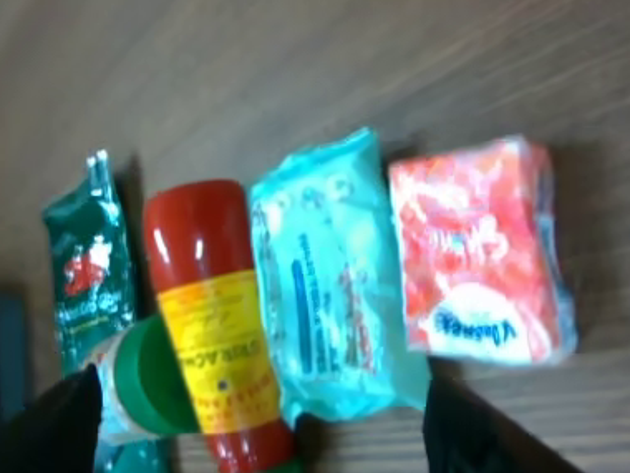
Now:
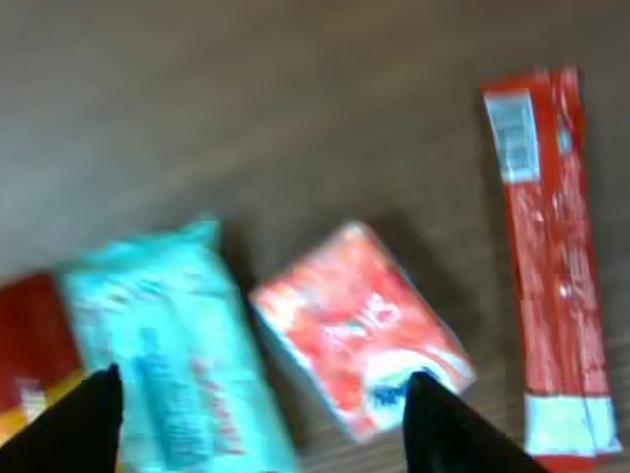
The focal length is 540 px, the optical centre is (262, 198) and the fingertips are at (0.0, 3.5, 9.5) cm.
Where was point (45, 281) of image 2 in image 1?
[234, 187]
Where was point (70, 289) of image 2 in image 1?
[252, 196]
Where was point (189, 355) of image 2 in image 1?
[339, 266]
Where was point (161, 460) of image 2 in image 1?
[301, 361]
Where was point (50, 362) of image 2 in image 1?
[228, 257]
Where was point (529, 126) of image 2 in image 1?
out of view
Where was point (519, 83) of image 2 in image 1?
out of view
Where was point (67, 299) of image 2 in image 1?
[249, 205]
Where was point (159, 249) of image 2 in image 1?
[322, 158]
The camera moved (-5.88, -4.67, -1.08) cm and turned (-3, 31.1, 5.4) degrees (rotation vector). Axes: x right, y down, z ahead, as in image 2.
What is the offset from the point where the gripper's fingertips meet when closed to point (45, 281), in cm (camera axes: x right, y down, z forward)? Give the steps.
In image 1: (234, 187)
Lens distortion: small
Corrected for the turn = (234, 187) rotated by (3, -31.1, -5.4) degrees = (-106, 172)
Parallax in x = -106 − 45 = -151 px
Pixels from centre = -106 − 262 = -368 px
Depth = (focal length × move right − pixels from centre × move ahead) / parallax = (540 × (-5.88) − (-368) × (-1.08)) / (-151) = (-3175.2 − 397.44) / (-151) = -3572.64 / (-151) = 23.7 cm
Right of the camera = (x − centre x) × depth / focal length = (45 − 262) × 23.7 / 540 = -9.5 cm
Down from the camera = (y − centre y) × depth / focal length = (281 − 198) × 23.7 / 540 = 3.6 cm
Offset = (right, down, depth) − fingertips = (-9.5, 3.6, 23.7) − (0.0, 3.5, 9.5) = (-9.5, 0.1, 14.2) cm
Between the fingers? no
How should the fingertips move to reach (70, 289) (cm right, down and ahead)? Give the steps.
In image 1: (252, 196)
Lens distortion: small
Corrected for the turn = (252, 196) rotated by (3, -31.1, -5.4) degrees = (-79, 181)
Parallax in x = -79 − 70 = -149 px
Pixels from centre = -79 − 262 = -341 px
Depth = (focal length × move right − pixels from centre × move ahead) / parallax = (540 × (-5.88) − (-341) × (-1.08)) / (-149) = (-3175.2 − 368.28) / (-149) = -3543.48 / (-149) = 23.8 cm
Right of the camera = (x − centre x) × depth / focal length = (70 − 262) × 23.8 / 540 = -8.5 cm
Down from the camera = (y − centre y) × depth / focal length = (289 − 198) × 23.8 / 540 = 4.0 cm
Offset = (right, down, depth) − fingertips = (-8.5, 4.0, 23.8) − (0.0, 3.5, 9.5) = (-8.5, 0.5, 14.3) cm
Between the fingers? no
